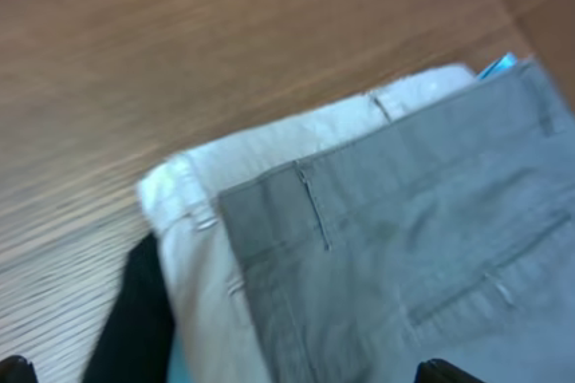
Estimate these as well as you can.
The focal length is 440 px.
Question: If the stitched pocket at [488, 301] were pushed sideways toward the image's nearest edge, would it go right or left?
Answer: right

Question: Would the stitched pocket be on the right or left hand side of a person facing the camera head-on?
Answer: left

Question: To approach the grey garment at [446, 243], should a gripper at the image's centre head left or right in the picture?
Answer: right

